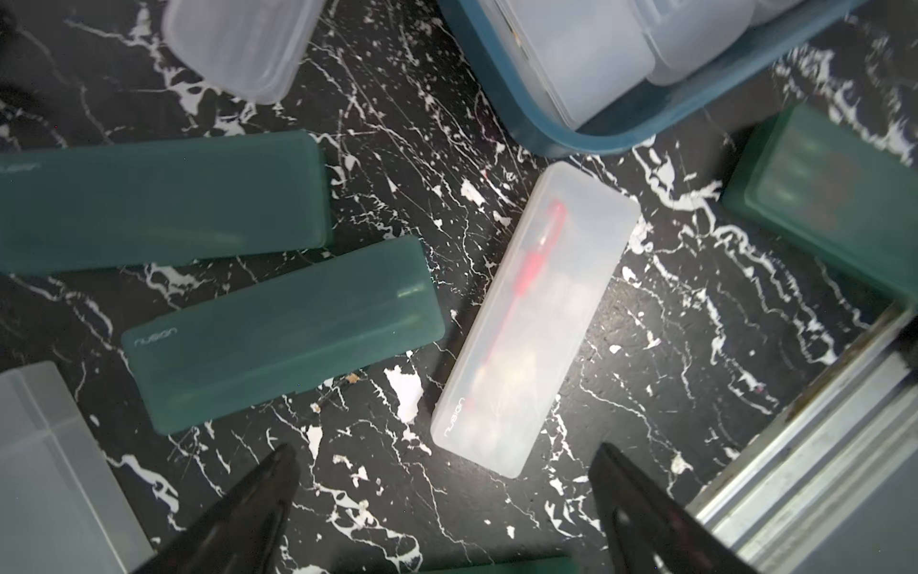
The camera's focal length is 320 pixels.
<question>Does the TCP fall short of the teal storage box at pixel (x=256, y=345) after 20 centimetres along its heading?
(A) Yes
(B) No</question>
<answer>B</answer>
<question>What lateral offset do the fingertips have to make up to be aligned with the teal storage box at pixel (x=256, y=345)?
(A) left 12.2 centimetres
(B) right 12.2 centimetres</question>
<answer>A</answer>
